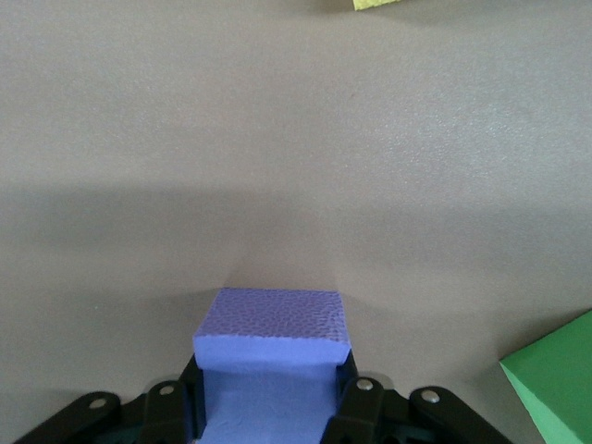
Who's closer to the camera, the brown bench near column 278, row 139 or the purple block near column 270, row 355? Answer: The purple block is nearer the lens.
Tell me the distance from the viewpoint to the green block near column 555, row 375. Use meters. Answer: Depth: 0.162 meters.
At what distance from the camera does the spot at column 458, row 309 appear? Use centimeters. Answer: The depth is 18.4 centimeters.
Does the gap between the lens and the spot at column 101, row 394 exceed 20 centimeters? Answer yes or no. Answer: no
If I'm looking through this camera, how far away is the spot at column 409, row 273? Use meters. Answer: Close to 0.182 meters.
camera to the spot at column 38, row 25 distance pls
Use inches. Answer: It's 6.6 inches away.
